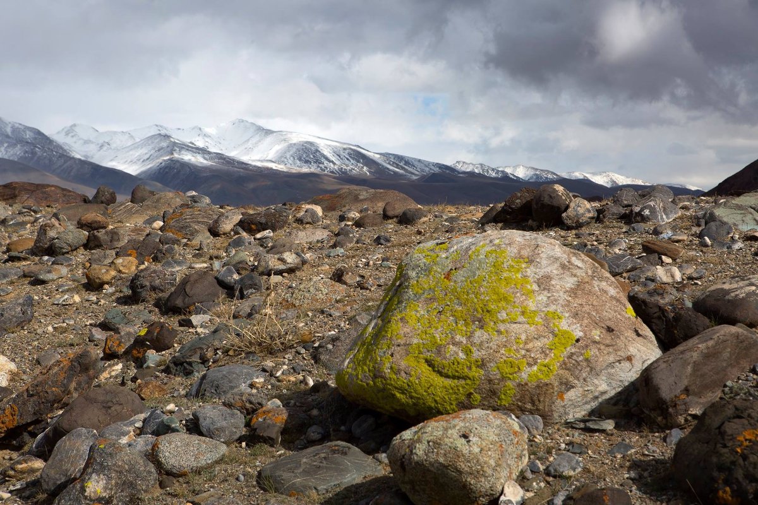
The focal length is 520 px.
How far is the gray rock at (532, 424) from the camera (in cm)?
436.7
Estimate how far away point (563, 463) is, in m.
3.844
